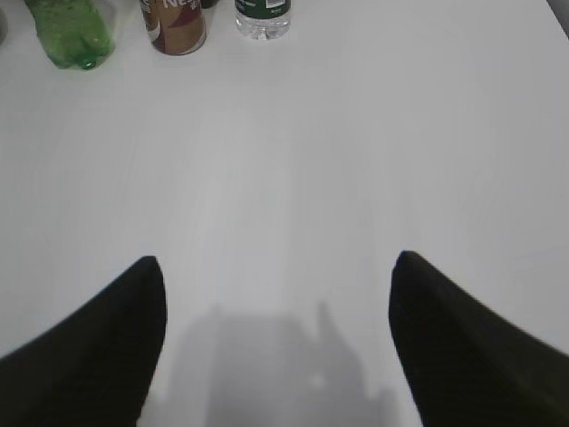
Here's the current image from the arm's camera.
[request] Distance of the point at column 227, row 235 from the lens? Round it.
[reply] 32 centimetres, roughly.
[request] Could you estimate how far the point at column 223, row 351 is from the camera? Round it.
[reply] About 28 centimetres.
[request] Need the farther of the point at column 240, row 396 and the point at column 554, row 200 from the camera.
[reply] Farther: the point at column 554, row 200
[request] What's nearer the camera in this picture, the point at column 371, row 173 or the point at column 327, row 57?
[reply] The point at column 371, row 173 is the nearer one.
